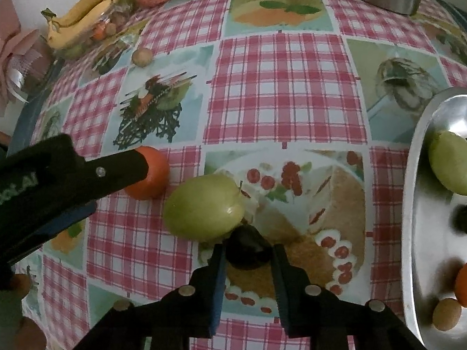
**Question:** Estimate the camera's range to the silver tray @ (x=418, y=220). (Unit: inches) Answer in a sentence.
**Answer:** The silver tray @ (x=418, y=220) lies at roughly 4.5 in from the camera.

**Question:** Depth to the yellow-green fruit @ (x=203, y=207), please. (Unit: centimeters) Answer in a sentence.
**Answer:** The yellow-green fruit @ (x=203, y=207) sits 11.2 cm from the camera.

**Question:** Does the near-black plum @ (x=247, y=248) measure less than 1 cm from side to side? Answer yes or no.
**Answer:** No.

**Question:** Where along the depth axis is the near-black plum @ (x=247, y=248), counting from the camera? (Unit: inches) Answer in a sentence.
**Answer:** The near-black plum @ (x=247, y=248) lies at roughly 4.7 in from the camera.

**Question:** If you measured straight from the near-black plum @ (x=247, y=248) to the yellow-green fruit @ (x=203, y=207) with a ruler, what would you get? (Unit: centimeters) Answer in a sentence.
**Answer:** The yellow-green fruit @ (x=203, y=207) lies at a distance from the near-black plum @ (x=247, y=248) of about 3.4 cm.

